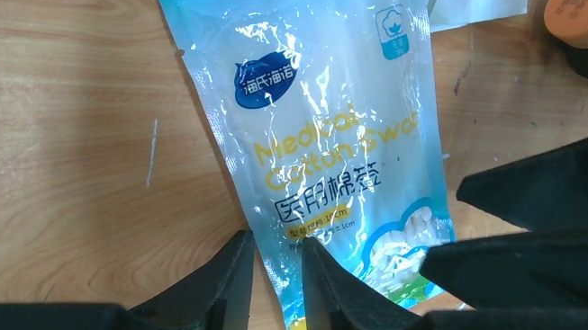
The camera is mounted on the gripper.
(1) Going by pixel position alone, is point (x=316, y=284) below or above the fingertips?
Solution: below
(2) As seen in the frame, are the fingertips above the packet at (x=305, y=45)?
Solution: no
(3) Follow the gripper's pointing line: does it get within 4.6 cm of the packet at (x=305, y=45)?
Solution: no
